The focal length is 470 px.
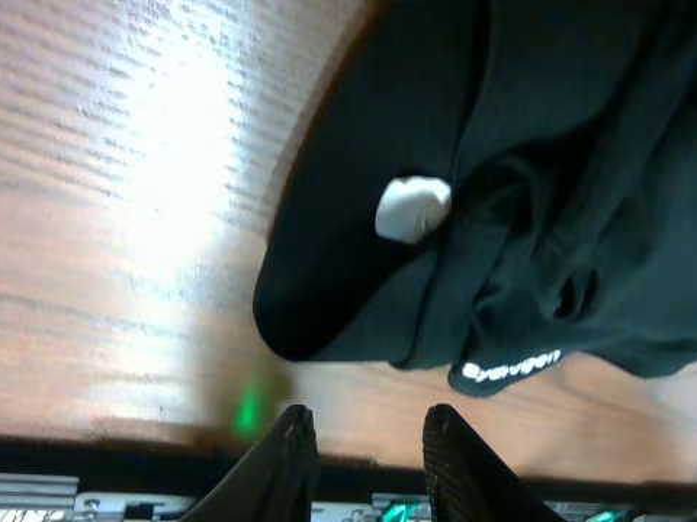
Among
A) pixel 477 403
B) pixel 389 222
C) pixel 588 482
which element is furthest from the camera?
pixel 588 482

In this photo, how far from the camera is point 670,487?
489 millimetres

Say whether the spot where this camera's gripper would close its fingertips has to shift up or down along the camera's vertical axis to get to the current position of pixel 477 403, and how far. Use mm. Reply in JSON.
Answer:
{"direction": "down", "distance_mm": 62}

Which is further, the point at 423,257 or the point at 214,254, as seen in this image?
the point at 214,254

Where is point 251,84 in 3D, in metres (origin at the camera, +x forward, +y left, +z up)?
(0.149, 0.030, 0.055)

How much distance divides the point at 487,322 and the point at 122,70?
0.156 m

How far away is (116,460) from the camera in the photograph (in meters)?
0.307

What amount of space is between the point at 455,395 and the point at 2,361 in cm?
25.0

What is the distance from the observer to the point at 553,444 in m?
0.374

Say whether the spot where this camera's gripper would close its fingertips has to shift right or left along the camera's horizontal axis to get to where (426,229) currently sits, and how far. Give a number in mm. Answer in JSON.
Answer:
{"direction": "right", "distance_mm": 26}

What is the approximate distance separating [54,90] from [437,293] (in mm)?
144

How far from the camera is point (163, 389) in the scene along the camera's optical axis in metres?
0.267

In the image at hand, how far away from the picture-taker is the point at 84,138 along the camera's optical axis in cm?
15.8

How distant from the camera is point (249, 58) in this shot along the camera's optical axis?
0.143m

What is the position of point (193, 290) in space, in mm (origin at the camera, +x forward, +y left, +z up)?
(213, 68, -13)

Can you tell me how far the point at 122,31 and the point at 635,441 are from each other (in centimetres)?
45.2

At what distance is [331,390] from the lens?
283mm

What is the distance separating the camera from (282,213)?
0.182 m

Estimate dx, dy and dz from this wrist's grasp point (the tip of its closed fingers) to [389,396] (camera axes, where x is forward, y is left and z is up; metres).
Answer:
(0.200, -0.023, -0.051)

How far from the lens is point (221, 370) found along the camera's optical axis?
258 mm

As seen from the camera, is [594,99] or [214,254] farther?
[214,254]

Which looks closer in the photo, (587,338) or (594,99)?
(594,99)

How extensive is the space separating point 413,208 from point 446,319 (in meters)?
0.048

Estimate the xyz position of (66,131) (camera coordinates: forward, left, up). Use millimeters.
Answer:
(155, 91, 42)

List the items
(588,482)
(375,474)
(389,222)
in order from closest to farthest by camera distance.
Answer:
(389,222)
(375,474)
(588,482)

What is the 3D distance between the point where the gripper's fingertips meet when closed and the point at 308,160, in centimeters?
10.0

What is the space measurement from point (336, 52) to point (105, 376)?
0.207 meters
